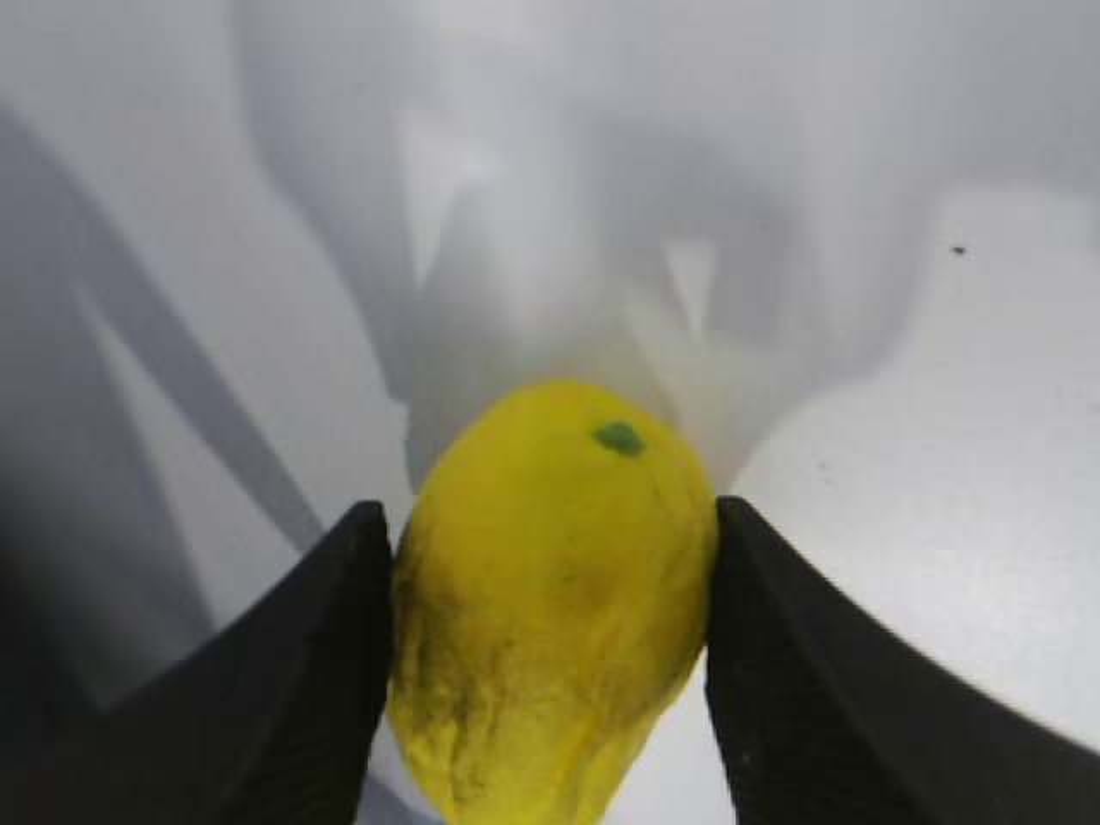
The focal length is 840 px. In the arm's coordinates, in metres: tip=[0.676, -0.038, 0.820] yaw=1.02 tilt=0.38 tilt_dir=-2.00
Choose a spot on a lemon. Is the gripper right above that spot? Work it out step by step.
Lemon: at (550, 586)
Spot straight below the gripper: (545, 557)
Offset right in the picture: about 0.005 m
Offset up in the picture: about 0.007 m (measured in the arm's xy plane; from this camera angle, the point appears below the landing spot)
Picture right, in the arm's axes = (cos(yaw), sin(yaw)) = (cos(1.02), sin(1.02)) = (0.523, 0.852)
Picture up, in the arm's axes = (-sin(yaw), cos(yaw)) = (-0.852, 0.523)
Move = offset right * picture right + offset up * picture up = 0.005 * (0.523, 0.852) + 0.007 * (-0.852, 0.523) = (-0.003, 0.008) m
Goal = tip + move = (0.676, -0.038) + (-0.003, 0.008) = (0.673, -0.030) m
Distance to move = sqrt((-0.003)^2 + 0.008^2) = 0.009 m
Lined up (within 0.02 m)? 0.009 < 0.02, so yes
